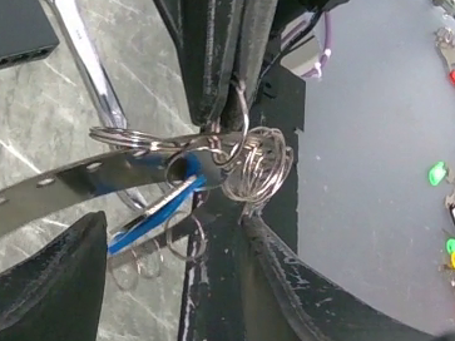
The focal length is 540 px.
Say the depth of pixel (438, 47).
about 883 millimetres
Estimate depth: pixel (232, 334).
about 433 millimetres
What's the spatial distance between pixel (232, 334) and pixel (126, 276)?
about 104 millimetres
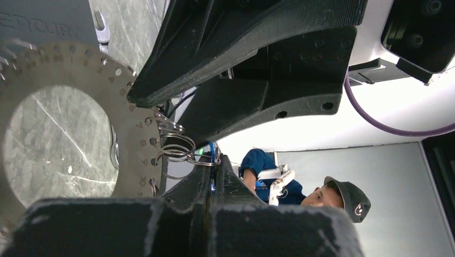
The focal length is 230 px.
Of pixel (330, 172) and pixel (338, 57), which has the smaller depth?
pixel (338, 57)
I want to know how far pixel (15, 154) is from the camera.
about 201 millimetres
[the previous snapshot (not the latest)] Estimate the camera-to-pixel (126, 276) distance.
about 387 millimetres
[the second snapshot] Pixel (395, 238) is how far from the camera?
about 2262 millimetres
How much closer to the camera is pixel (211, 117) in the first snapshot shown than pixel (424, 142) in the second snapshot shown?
2375 millimetres
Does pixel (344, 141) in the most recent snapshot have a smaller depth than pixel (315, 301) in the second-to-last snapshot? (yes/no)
no
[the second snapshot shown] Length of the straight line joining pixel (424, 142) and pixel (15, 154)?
about 3301 millimetres
